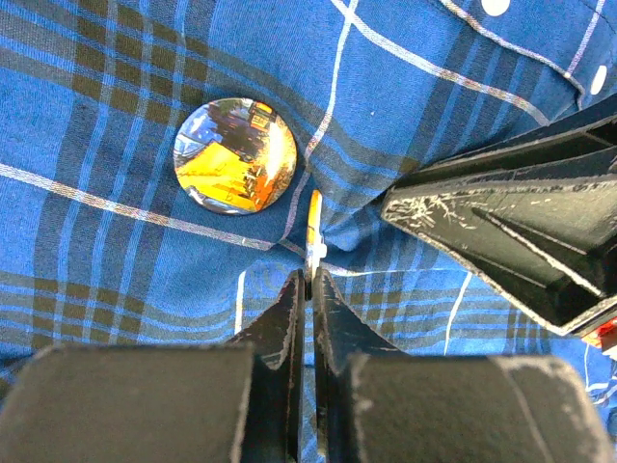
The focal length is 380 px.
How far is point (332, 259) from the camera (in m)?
0.165
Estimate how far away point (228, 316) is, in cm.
16.1
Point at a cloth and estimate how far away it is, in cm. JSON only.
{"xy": [384, 89], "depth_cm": 14.1}
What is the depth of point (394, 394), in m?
0.032
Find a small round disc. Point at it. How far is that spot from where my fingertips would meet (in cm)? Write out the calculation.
Where the fingertips would meet: at (309, 280), depth ≈ 14.9 cm
Small round disc: at (234, 147), depth ≈ 13.3 cm
Ahead = object depth − fingertip depth = 13.3 − 14.9 = -1.6 cm
Right of the fingertips ≈ -2.6 cm
Down from the fingertips ≈ -4.9 cm
Distance = √(ahead² + right² + down²) = √((-1.6)² + (-2.6)² + (-4.9)²) = 5.8 cm
